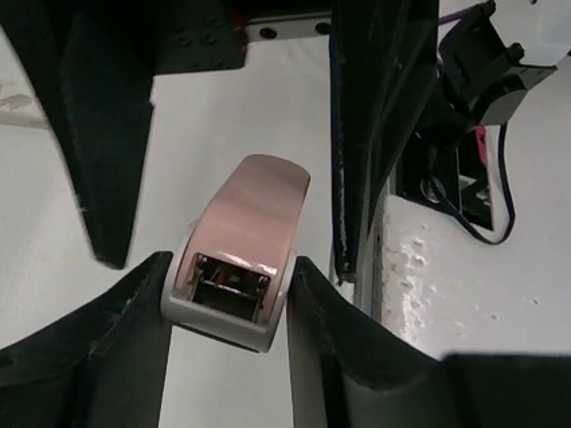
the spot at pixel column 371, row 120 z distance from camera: 5.2in.
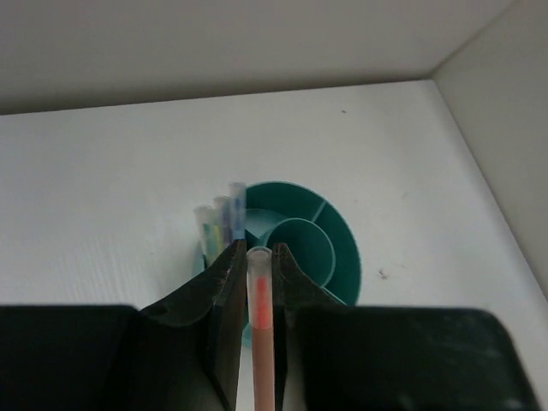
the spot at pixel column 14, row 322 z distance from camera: 1.3in.
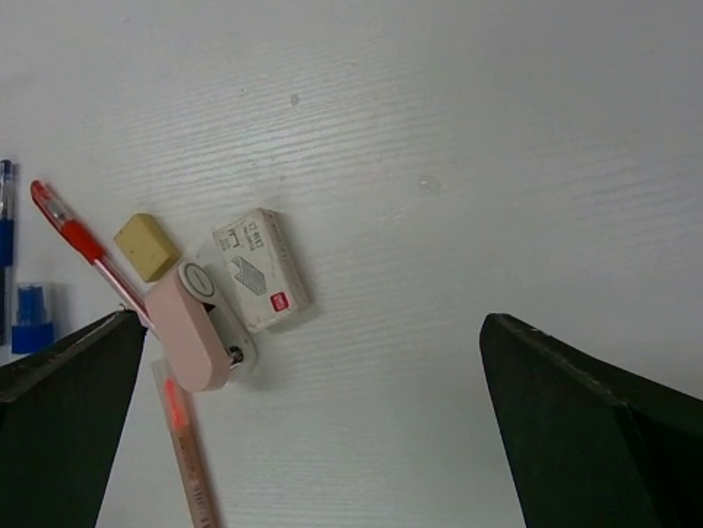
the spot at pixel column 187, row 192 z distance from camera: 12.1in.
